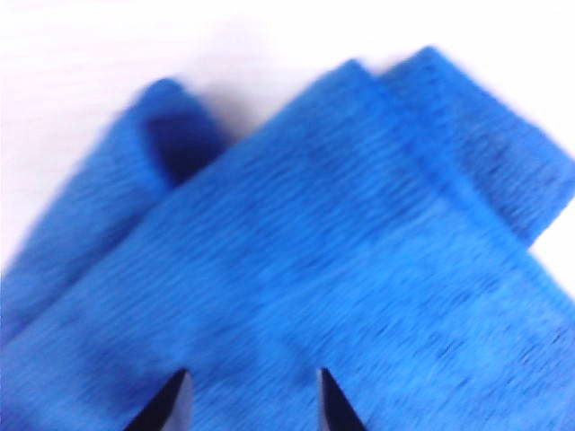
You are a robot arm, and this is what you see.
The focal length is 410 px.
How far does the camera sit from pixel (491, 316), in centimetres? Estimated at 11.4 centimetres.
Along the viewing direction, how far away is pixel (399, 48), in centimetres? Roughly 10.0 centimetres from the viewpoint.
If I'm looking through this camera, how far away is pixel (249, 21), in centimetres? About 9.6 centimetres from the camera.
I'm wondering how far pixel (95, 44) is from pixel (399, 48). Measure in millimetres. roughly 72 millimetres
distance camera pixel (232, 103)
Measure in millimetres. Estimated at 102 millimetres.
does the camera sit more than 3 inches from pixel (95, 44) Yes
